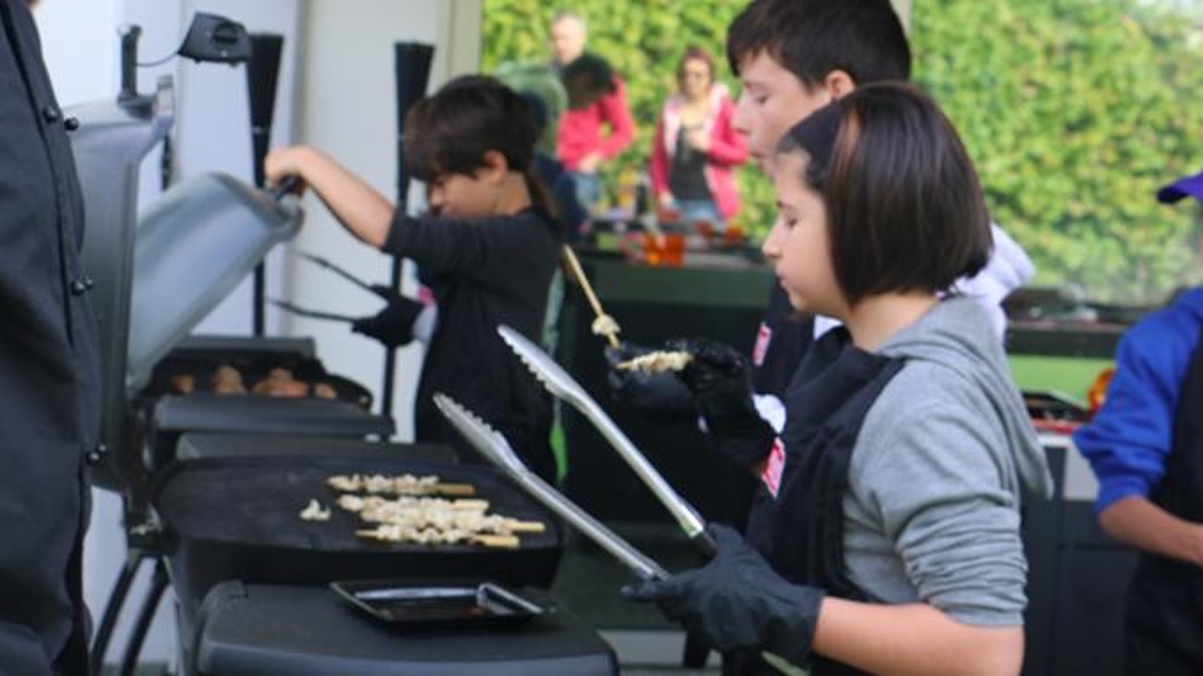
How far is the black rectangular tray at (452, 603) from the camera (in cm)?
242.8
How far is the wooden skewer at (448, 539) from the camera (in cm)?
269.9
